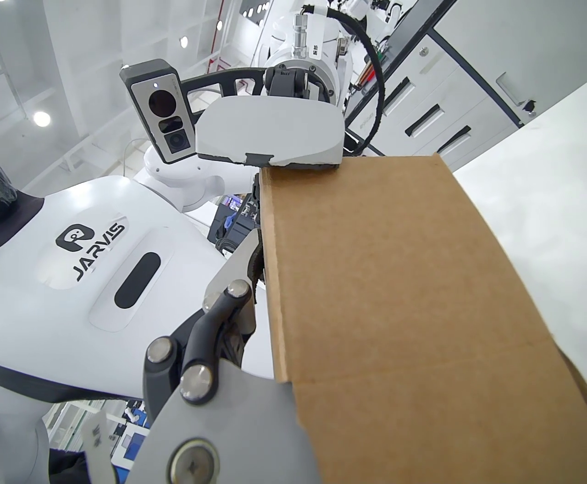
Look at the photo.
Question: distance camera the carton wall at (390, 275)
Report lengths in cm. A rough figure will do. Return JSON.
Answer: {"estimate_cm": 7}

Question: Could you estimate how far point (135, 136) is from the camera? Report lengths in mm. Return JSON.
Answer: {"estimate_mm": 4744}

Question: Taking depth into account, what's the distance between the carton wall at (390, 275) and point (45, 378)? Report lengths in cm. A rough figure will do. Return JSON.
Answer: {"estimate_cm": 32}

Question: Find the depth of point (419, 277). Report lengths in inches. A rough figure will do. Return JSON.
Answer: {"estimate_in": 3}

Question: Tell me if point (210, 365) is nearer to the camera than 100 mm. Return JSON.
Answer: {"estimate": true}

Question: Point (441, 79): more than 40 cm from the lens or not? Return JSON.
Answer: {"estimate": true}

